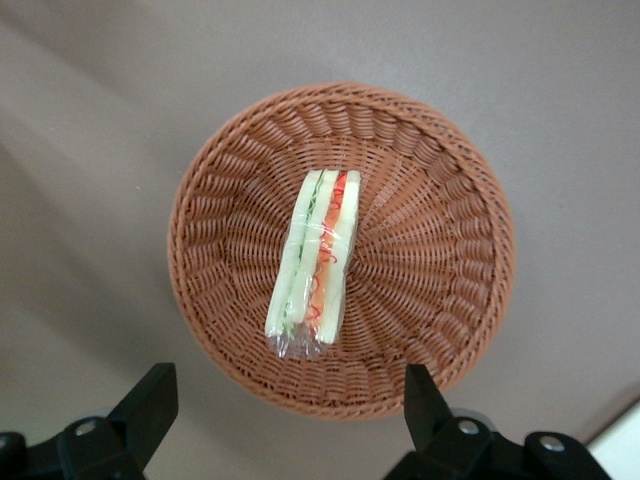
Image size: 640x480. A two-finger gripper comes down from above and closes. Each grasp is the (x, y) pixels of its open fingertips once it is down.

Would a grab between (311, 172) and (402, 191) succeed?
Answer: No

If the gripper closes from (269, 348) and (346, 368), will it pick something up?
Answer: No

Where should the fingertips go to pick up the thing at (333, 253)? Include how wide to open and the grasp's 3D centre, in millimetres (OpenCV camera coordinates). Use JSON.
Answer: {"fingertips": [[270, 252], [362, 264]], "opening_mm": 70, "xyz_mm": [-5, 10, 289]}

